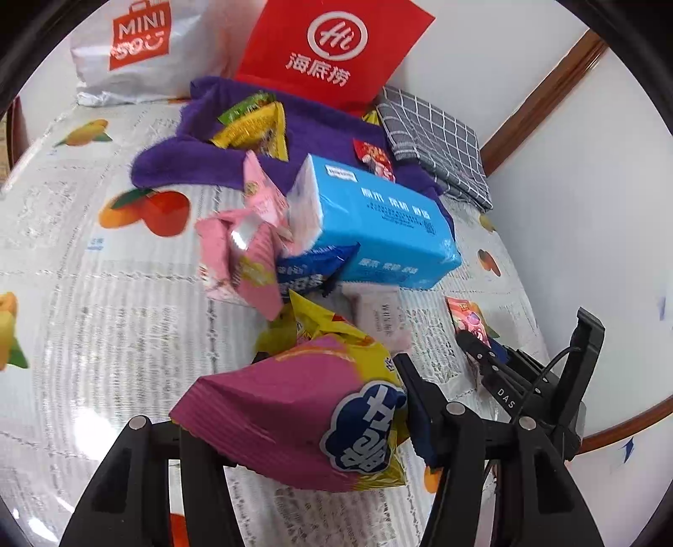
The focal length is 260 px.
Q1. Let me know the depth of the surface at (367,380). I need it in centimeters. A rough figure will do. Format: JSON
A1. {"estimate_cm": 8}

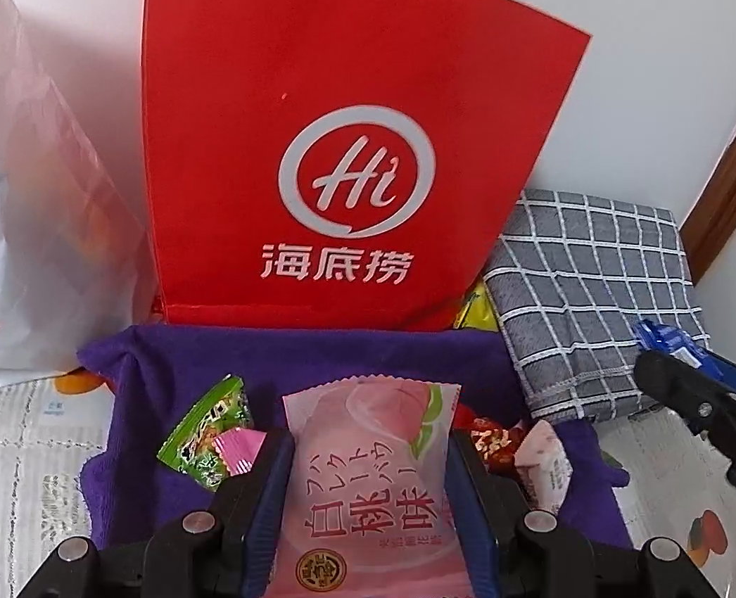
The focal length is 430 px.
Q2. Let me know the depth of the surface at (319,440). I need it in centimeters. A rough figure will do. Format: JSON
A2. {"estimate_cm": 11}

